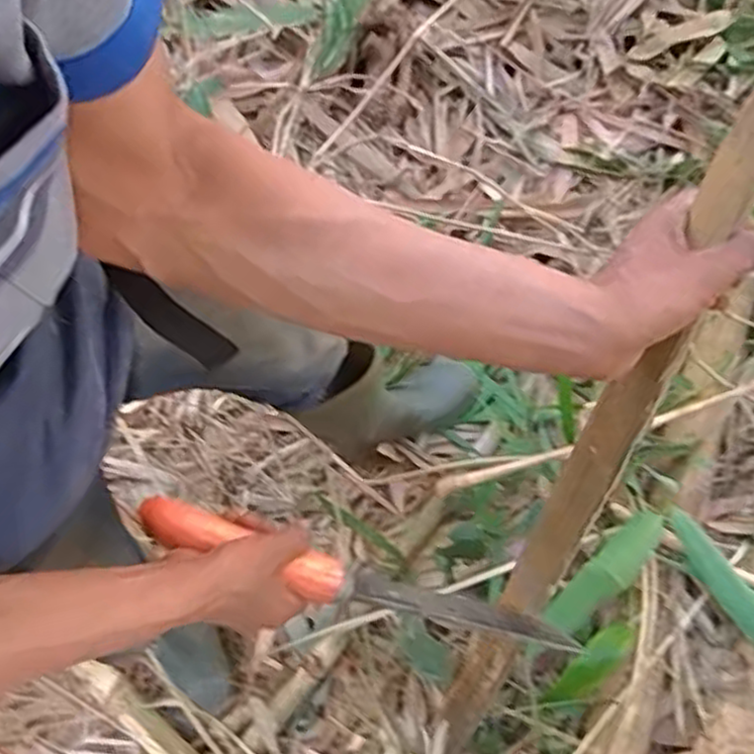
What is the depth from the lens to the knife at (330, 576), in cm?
57.9
